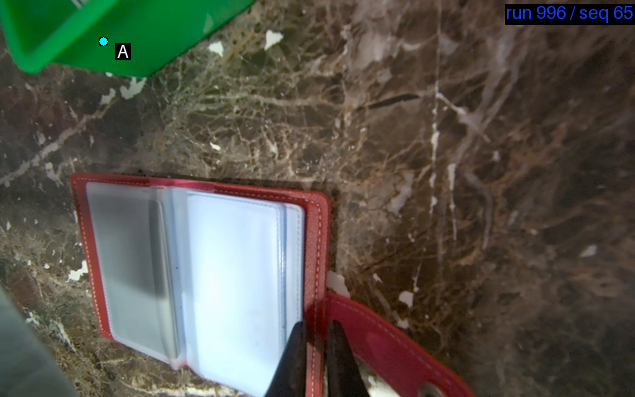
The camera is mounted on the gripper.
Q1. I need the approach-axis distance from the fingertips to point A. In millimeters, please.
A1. 37

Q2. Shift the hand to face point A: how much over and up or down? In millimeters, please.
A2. left by 76; up by 101

